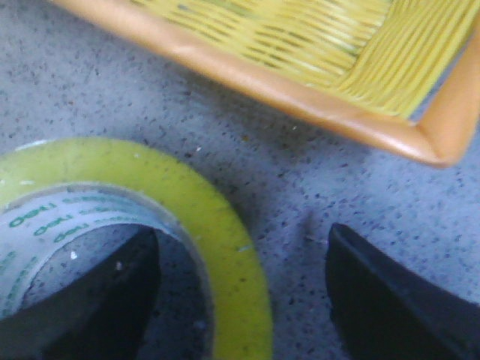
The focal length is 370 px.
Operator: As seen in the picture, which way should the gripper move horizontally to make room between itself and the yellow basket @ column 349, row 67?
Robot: left
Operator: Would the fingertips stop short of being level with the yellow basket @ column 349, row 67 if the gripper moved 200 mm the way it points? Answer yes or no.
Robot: no
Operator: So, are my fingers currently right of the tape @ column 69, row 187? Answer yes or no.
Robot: yes
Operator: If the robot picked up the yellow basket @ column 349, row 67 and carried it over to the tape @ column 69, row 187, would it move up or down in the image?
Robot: down
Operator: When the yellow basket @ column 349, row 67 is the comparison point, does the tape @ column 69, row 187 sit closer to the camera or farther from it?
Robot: closer
